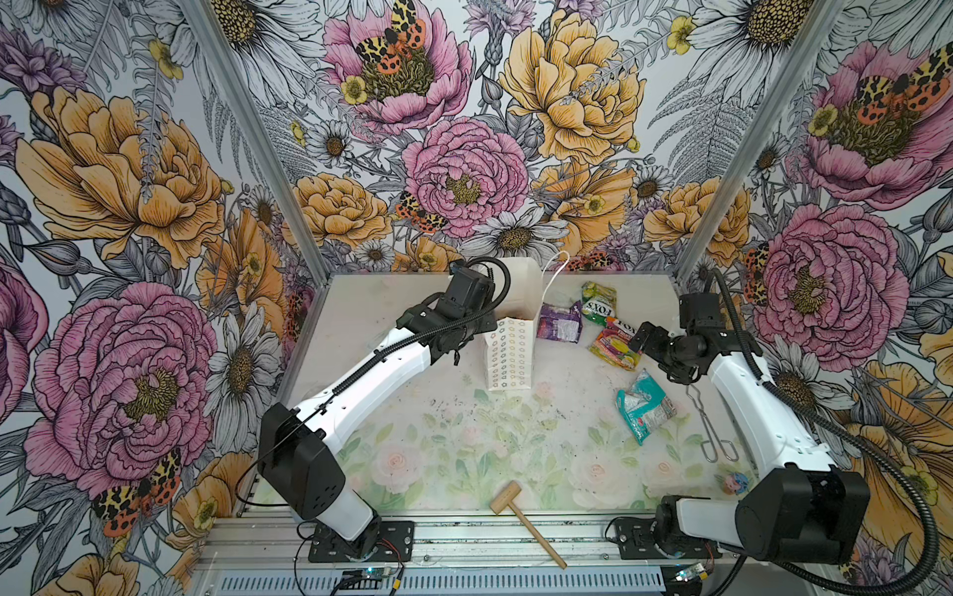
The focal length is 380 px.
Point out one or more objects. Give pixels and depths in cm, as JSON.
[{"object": "teal white snack packet", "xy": [645, 407], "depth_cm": 89.2}, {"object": "wooden mallet", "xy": [504, 499], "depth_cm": 78.7}]
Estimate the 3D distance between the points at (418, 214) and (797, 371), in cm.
100.8
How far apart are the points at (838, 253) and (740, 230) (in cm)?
29.5
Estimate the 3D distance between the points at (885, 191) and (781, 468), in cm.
55.5
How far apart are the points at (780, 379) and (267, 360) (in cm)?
124.7
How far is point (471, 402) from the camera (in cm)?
95.4
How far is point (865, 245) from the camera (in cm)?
67.6
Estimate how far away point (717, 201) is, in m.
1.043
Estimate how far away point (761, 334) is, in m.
0.930
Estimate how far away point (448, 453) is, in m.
0.872
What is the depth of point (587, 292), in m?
1.155
